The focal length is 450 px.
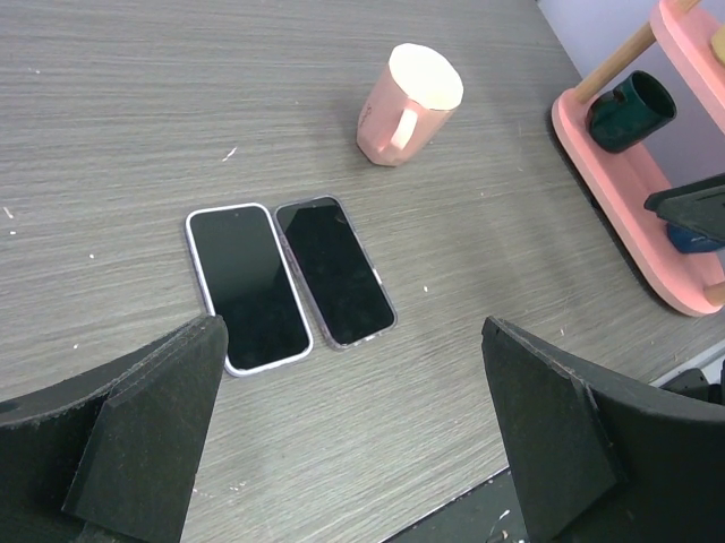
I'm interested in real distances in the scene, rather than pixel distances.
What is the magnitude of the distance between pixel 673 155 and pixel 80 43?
2.723 ft

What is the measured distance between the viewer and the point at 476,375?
0.45 meters

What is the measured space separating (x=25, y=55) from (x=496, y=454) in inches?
22.17

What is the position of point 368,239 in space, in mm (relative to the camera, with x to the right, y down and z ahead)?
(5, -36, 461)

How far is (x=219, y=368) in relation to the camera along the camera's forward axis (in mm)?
142

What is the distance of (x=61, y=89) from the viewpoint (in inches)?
15.38

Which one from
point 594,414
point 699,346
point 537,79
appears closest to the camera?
point 594,414

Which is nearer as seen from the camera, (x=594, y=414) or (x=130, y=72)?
(x=594, y=414)

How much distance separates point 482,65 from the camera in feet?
2.22

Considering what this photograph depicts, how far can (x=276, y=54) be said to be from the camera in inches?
20.14

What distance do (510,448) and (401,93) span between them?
355 mm

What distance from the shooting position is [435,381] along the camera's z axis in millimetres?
427

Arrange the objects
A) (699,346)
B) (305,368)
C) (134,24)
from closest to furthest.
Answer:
(305,368), (134,24), (699,346)

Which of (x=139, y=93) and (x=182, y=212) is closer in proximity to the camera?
(x=182, y=212)

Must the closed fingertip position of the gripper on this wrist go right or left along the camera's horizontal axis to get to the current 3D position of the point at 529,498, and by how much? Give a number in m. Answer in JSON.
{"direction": "right", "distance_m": 0.045}

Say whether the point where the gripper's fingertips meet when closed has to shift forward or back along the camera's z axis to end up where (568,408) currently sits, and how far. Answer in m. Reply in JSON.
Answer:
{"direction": "back", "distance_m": 0.059}

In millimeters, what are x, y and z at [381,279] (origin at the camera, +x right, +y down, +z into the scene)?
(18, 6, 448)

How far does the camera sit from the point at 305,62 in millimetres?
525

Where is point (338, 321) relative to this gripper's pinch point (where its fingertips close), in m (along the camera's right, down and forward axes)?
(-0.020, 0.025, 0.253)

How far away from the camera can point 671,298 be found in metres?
0.60

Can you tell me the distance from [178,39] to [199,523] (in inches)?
18.03

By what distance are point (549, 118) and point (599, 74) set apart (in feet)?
0.29

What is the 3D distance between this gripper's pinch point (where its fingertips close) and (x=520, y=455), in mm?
63

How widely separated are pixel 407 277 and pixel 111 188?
0.28 metres

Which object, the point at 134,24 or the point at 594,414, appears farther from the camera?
the point at 134,24

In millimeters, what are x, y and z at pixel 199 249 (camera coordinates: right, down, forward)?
(-137, -21, 372)

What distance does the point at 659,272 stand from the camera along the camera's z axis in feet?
1.97
